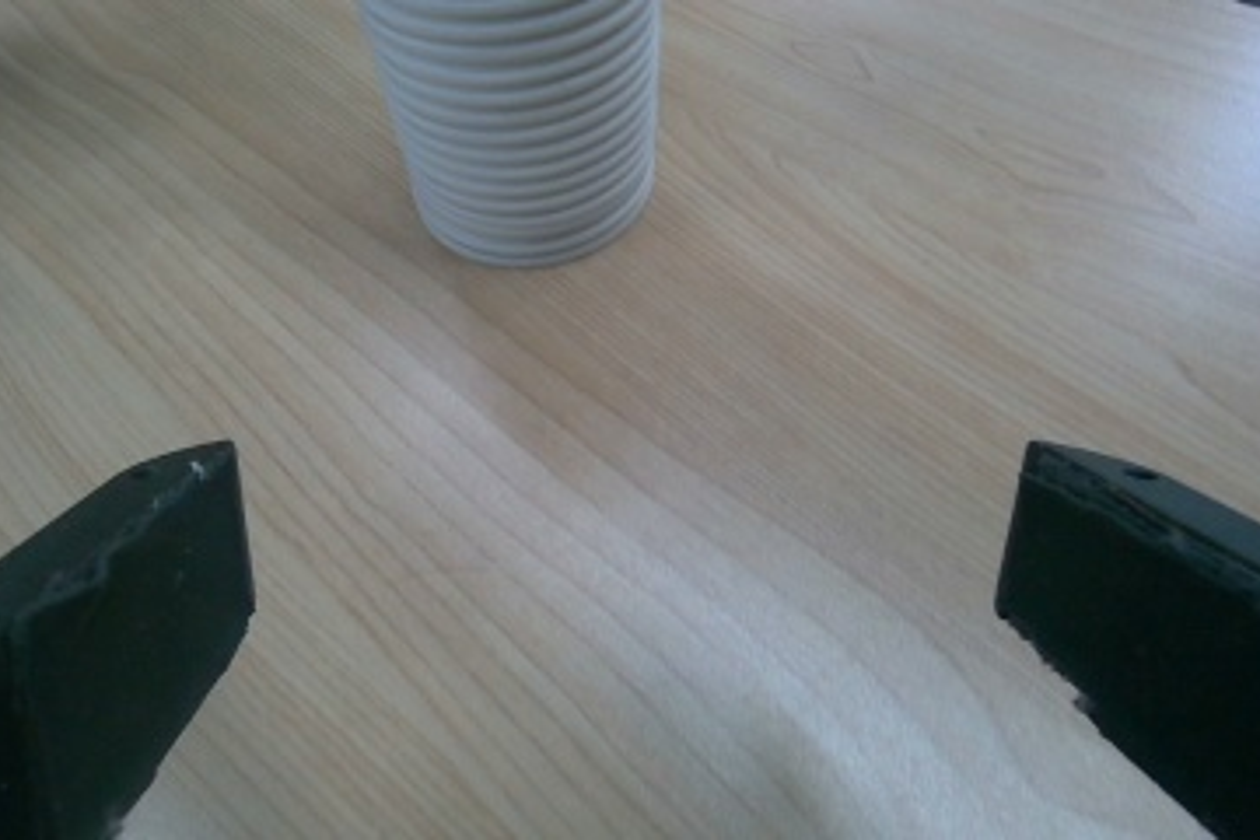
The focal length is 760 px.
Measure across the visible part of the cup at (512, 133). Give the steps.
Actual size ≈ 6.6 cm
Opposite edges: (397, 133), (652, 133)
Size in pixels = 652 - 397 = 255 px
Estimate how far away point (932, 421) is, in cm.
17.8
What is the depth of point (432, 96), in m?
0.175
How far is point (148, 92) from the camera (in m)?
0.276
